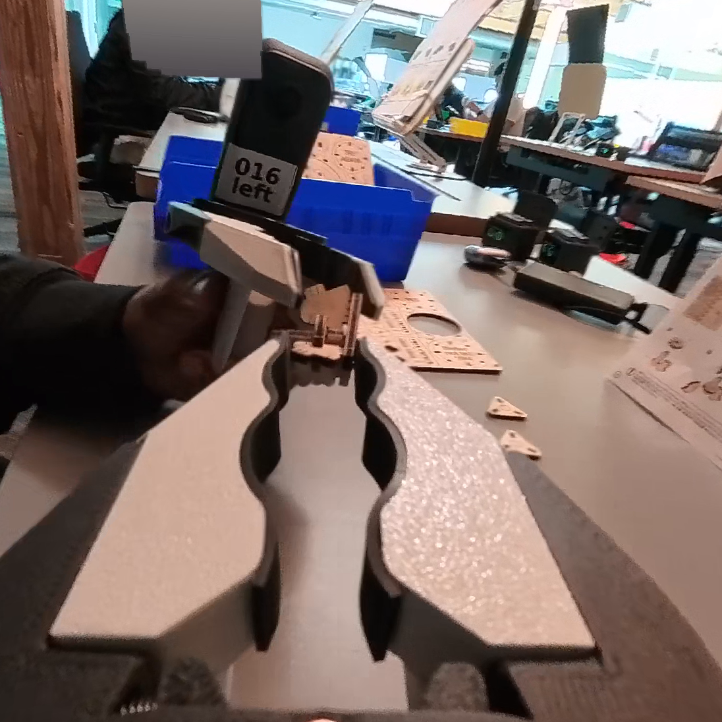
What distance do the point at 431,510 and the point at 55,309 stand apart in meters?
0.277

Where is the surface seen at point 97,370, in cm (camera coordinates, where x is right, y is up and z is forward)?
(-14.8, -0.6, 28.6)

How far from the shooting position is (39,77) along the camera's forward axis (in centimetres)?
160.3

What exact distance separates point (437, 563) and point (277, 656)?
152 millimetres

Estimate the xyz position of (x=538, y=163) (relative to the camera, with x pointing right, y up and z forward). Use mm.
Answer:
(958, 1071, 3046)

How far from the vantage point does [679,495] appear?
0.342 m

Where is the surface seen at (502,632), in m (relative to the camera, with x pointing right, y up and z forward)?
(0.017, -0.033, 0.064)

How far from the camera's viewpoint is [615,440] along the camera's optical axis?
0.392 m

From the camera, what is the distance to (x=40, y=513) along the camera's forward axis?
0.748 ft

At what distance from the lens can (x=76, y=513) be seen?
3.00 inches

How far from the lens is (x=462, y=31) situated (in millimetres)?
1286

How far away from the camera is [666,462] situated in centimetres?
37.7

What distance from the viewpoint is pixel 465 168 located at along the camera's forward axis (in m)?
4.342

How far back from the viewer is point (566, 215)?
9.506 ft

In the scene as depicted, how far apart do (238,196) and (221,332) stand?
115mm
